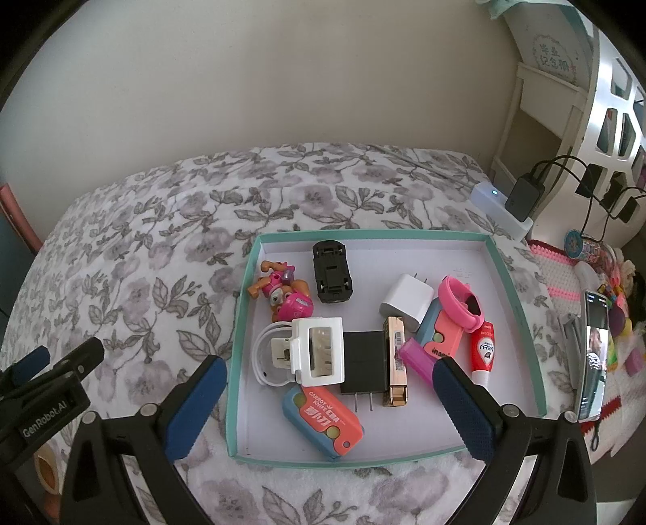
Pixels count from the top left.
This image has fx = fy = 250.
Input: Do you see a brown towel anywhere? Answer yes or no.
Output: No
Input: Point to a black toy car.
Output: (331, 271)
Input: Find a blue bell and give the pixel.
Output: Not found
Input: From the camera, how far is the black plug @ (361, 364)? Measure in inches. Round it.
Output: 8 inches
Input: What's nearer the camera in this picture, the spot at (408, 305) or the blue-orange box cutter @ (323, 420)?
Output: The blue-orange box cutter @ (323, 420)
